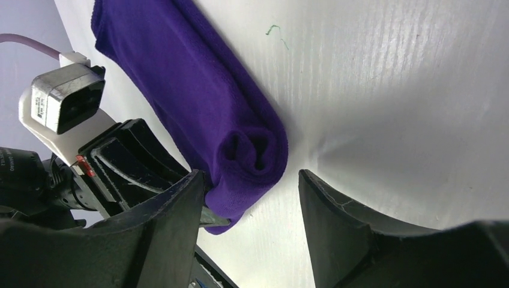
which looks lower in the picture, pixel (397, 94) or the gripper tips the gripper tips
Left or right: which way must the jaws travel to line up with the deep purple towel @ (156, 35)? left
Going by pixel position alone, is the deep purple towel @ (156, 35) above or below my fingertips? above
